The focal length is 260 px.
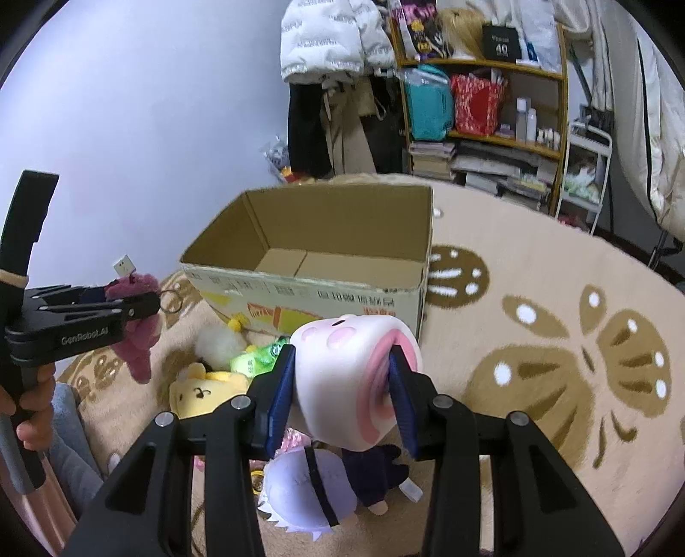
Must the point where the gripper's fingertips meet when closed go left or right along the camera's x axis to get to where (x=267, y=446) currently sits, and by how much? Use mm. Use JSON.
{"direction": "left", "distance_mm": 22}

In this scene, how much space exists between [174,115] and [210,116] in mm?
176

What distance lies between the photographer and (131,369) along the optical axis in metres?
0.18

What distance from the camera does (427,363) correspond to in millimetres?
236

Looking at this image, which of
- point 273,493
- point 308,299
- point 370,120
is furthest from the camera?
point 370,120

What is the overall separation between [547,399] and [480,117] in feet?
3.35

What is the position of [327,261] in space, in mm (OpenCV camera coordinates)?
(-19, -31, 358)

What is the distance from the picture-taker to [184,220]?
1.03m

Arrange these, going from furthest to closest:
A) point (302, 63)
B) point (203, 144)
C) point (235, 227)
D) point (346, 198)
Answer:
point (203, 144) → point (302, 63) → point (235, 227) → point (346, 198)

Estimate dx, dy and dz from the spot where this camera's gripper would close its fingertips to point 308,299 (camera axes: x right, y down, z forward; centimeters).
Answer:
(-2.8, -2.4, 7.6)

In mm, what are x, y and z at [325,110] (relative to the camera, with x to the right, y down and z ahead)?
(-70, -735, 946)

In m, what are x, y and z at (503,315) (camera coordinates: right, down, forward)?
(0.179, 0.035, 0.252)

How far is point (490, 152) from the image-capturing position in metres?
0.88

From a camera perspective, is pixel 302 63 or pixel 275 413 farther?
pixel 302 63

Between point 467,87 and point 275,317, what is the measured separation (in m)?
1.06

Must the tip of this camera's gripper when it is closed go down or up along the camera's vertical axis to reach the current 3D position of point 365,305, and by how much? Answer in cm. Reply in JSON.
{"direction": "up", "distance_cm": 2.1}

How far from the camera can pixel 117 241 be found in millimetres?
811

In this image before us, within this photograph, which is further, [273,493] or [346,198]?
[346,198]

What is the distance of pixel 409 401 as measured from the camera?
7.6cm

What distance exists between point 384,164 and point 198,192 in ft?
2.90

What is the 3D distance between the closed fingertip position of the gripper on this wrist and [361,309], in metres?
0.07

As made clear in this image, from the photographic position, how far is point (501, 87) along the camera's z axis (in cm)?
65.9

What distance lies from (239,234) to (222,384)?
20.7cm

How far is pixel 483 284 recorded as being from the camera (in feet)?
0.95

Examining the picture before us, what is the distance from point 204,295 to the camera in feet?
0.88

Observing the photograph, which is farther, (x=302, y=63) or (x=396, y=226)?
(x=302, y=63)

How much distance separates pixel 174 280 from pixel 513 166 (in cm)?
121.8
